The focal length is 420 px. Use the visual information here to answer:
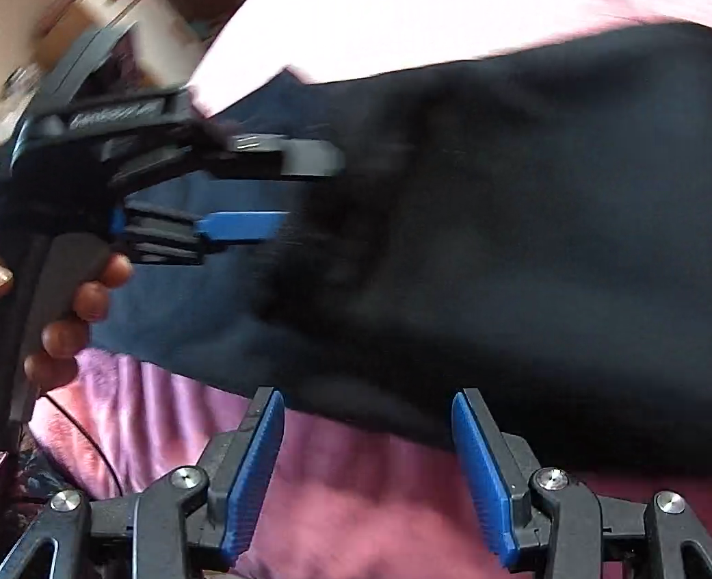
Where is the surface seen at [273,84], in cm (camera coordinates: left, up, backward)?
(6.3, 15.6, -29.0)

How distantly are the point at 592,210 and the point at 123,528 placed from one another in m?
0.176

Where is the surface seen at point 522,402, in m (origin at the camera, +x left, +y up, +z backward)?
(-0.059, -0.040, -0.138)

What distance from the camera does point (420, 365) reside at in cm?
16.2

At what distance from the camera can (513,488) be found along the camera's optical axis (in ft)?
0.239

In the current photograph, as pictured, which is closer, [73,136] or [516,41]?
[73,136]

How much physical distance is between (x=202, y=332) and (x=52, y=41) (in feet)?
5.523

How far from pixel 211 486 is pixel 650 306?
0.468 ft

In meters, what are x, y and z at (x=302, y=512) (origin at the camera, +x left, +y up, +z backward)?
(0.023, -0.097, -0.163)

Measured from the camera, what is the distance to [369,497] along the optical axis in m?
0.155

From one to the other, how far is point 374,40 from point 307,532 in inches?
12.74

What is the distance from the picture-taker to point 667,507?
0.059 m

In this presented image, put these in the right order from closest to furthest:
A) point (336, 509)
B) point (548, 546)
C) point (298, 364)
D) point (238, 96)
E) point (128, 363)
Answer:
point (548, 546) → point (336, 509) → point (298, 364) → point (128, 363) → point (238, 96)

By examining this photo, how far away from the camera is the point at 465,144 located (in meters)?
0.186

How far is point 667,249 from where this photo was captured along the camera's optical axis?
0.404 feet

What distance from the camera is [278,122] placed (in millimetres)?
264

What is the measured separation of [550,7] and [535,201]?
17.3 cm

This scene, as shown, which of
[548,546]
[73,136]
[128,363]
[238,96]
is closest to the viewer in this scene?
[548,546]

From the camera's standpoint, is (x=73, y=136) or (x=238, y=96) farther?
(x=238, y=96)

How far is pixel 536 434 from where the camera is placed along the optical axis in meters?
0.136

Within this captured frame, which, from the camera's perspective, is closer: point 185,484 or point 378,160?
point 185,484

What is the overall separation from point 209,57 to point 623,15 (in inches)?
19.27

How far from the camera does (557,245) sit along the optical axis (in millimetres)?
147
